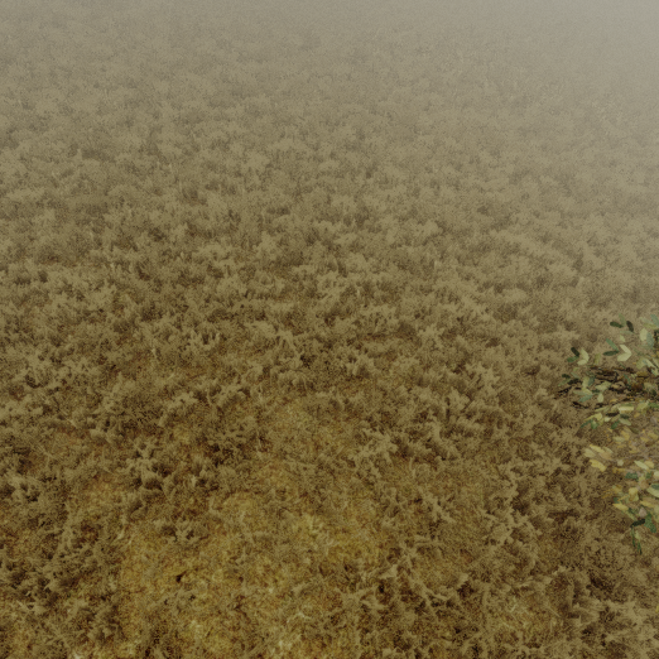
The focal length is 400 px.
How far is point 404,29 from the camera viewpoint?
20809 millimetres

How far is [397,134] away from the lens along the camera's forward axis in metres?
13.1

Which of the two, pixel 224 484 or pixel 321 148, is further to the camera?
pixel 321 148

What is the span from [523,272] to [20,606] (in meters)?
9.88

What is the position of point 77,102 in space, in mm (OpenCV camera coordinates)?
(-7239, -6474, 11764)

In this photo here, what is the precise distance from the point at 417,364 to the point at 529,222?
610cm

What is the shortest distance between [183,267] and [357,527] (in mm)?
5831

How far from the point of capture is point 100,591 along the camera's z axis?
14.4ft

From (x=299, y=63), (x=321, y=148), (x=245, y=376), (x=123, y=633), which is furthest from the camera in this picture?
(x=299, y=63)

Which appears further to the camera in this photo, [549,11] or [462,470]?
[549,11]

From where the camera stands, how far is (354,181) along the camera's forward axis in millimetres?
10423

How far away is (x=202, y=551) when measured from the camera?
498cm

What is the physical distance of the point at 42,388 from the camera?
19.2 ft

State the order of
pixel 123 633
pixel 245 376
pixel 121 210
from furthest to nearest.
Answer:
pixel 121 210 > pixel 245 376 > pixel 123 633

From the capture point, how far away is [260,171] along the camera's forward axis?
1048 centimetres

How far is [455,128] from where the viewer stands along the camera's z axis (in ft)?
43.5

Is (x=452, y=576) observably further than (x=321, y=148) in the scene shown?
No

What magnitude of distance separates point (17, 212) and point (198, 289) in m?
4.94

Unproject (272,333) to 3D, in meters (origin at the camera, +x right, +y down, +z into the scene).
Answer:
(-0.99, 0.09, 6.88)

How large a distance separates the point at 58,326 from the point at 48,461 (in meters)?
2.81

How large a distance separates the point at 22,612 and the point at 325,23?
25421mm

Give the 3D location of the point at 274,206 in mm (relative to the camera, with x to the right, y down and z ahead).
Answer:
(-1338, -2954, 9895)

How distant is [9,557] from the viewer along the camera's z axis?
4589 millimetres
